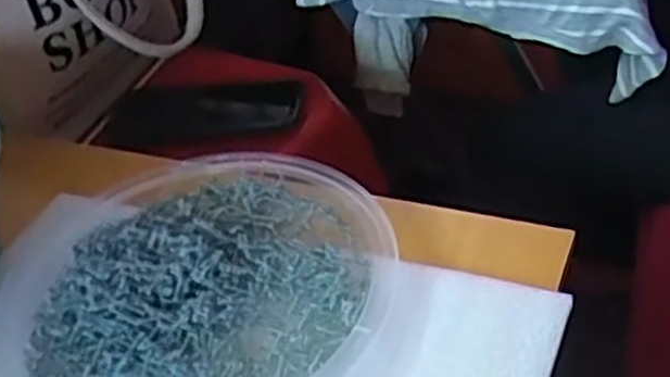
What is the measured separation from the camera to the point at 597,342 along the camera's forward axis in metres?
1.098

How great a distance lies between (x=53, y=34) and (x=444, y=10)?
327 mm

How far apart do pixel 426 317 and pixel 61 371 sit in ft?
0.710

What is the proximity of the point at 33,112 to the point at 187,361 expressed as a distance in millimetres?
329

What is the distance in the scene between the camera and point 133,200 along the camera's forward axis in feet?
2.051

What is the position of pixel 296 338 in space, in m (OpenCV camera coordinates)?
(-0.021, 0.090, 0.489)

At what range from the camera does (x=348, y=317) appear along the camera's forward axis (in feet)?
1.621

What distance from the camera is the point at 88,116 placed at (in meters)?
0.799

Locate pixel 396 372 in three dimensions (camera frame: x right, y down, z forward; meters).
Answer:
(0.037, 0.108, 0.471)

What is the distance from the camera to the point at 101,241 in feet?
1.891

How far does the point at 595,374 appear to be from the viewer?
3.651ft

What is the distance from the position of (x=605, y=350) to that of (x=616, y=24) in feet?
1.951

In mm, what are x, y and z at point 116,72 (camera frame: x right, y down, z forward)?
(-193, -104, 791)

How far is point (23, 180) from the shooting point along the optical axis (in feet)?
2.454

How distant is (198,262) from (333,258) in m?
0.085

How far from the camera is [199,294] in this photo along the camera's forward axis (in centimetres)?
52.0

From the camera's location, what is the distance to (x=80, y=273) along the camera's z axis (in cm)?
54.3
